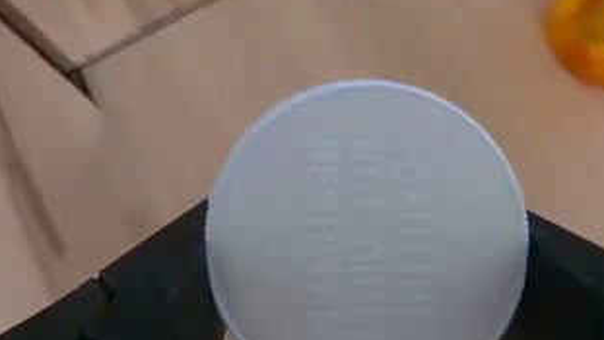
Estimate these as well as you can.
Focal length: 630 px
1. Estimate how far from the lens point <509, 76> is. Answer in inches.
7.3 inches
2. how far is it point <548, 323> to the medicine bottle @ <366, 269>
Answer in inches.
1.0 inches
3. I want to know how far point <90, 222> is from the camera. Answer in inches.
8.9 inches
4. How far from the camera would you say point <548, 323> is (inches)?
3.3 inches
